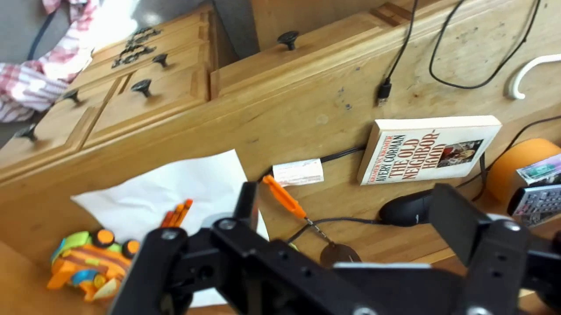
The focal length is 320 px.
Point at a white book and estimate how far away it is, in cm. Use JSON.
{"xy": [431, 151], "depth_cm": 44.3}
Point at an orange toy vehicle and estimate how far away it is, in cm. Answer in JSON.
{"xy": [94, 267], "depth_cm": 44.4}
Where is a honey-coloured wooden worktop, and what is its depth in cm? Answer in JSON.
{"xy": [315, 122], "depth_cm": 41.1}
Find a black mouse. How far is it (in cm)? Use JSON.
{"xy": [405, 210], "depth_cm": 51.6}
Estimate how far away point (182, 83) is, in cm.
46.4
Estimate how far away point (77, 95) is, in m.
0.61
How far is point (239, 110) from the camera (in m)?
0.38
